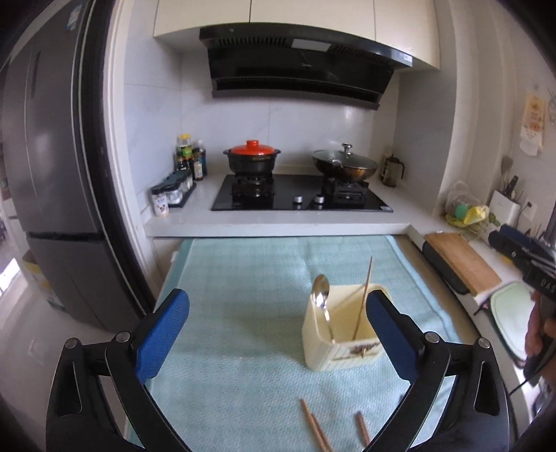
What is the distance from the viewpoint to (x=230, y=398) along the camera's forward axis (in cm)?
29.5

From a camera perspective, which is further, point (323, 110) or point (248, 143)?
point (323, 110)

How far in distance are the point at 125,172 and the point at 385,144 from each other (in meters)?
1.345

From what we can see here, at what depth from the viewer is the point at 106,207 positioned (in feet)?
1.805

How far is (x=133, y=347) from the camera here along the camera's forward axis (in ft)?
0.194

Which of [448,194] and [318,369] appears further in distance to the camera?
[448,194]

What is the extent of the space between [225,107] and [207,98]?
116mm

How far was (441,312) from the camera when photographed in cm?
44.0

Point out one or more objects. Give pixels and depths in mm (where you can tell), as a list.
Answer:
- lidded wok [344,165]
- wooden cutting board [462,259]
- cream utensil holder [342,332]: 389 mm
- fridge [52,174]
- red-lidded pot [253,160]: 822 mm
- stove [299,195]

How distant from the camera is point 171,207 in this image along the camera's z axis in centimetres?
78.1

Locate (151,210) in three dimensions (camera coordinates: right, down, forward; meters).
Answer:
(-0.478, -0.076, 0.720)

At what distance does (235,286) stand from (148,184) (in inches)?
20.38

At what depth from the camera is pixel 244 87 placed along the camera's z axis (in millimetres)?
858

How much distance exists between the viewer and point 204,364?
0.347m

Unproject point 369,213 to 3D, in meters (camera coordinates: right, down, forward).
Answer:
(0.375, -0.067, 0.802)

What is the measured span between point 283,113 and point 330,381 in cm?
115.6

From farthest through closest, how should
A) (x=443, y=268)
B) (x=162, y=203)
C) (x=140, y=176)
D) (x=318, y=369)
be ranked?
(x=162, y=203)
(x=140, y=176)
(x=443, y=268)
(x=318, y=369)

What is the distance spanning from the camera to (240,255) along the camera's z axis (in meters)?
0.646
